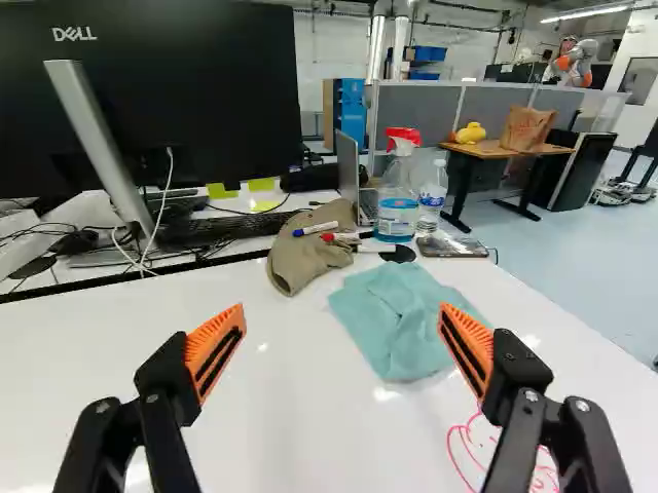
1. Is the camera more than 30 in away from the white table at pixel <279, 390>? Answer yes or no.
No
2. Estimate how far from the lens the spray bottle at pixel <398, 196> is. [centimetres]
Depth: 58.8 cm.
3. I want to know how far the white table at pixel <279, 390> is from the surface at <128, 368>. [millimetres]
roughly 220 mm
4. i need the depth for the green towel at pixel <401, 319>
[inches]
The green towel at pixel <401, 319> sits about 15.2 in away.
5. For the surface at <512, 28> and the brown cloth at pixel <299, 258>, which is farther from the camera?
It's the surface at <512, 28>.
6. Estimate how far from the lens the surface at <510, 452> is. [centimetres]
About 8.4 cm from the camera.
